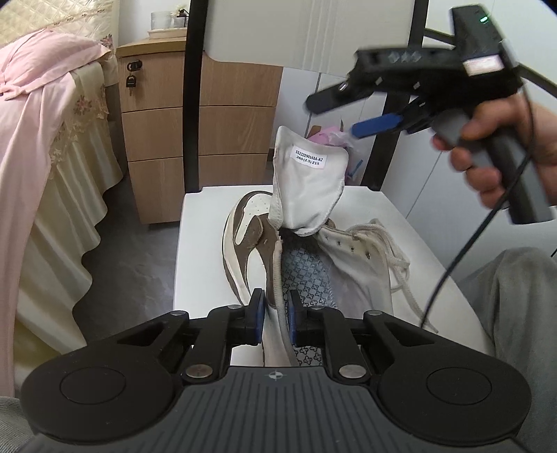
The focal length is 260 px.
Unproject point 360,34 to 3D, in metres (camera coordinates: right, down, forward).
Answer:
(0.121, -0.281, 0.275)

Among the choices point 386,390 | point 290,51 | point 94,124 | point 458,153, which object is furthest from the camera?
point 94,124

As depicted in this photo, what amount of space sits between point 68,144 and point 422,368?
26.31 inches

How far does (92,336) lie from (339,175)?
2.302 ft

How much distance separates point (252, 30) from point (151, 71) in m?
0.356

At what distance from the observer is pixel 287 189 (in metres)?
0.209

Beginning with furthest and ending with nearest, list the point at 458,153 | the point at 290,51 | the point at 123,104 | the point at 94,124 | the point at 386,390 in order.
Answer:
the point at 94,124 > the point at 123,104 > the point at 290,51 > the point at 458,153 > the point at 386,390

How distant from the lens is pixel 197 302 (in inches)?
9.46

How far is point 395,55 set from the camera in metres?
0.109

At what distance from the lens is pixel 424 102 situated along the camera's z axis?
0.163 metres

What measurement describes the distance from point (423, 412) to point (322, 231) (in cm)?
16.3

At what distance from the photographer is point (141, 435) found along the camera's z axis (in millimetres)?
35

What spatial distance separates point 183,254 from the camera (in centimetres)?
28.1

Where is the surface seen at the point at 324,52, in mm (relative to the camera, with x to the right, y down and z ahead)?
(67, -245, 288)

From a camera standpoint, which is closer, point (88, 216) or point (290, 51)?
point (290, 51)

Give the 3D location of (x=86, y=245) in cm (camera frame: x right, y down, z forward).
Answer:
(-46.0, 3.0, 51.5)

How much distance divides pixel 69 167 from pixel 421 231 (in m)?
0.884

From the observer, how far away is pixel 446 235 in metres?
0.535

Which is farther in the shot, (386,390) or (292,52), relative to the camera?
(292,52)

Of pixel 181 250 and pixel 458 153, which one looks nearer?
pixel 458 153

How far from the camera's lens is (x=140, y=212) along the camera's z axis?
74.2 centimetres

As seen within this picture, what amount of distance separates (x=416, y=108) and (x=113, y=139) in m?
0.970

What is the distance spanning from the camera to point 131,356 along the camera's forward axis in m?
0.060
